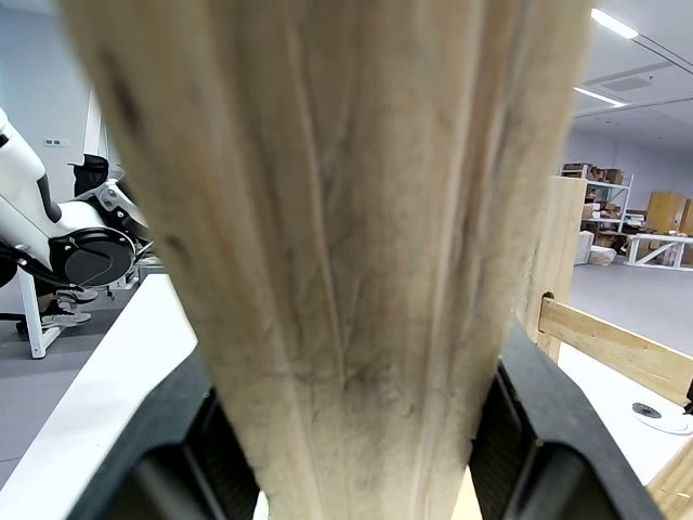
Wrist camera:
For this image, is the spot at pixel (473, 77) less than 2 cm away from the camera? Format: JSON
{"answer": false}
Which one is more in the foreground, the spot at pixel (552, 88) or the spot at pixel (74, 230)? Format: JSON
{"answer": "spot at pixel (552, 88)"}
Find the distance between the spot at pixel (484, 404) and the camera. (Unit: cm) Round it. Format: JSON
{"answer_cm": 6}
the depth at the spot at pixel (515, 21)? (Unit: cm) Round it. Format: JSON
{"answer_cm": 5}
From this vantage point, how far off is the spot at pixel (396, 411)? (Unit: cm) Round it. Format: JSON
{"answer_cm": 6}
